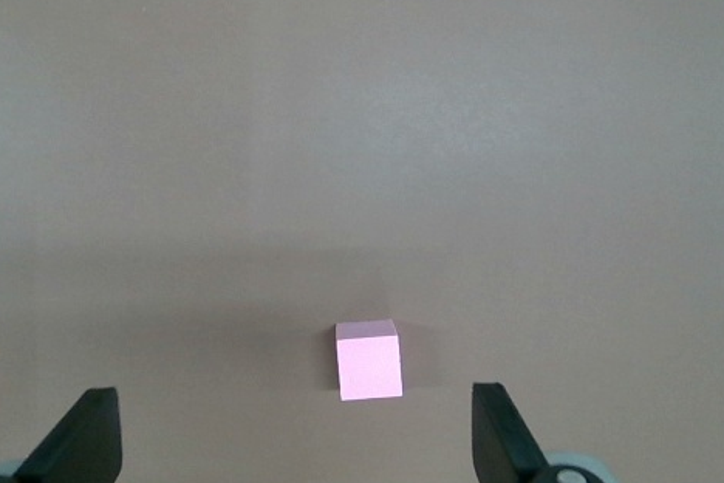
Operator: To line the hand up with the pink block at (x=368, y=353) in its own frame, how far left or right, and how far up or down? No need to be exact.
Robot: Right by 2 inches and down by 6 inches
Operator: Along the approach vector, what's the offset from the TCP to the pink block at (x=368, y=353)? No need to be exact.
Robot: 16 inches
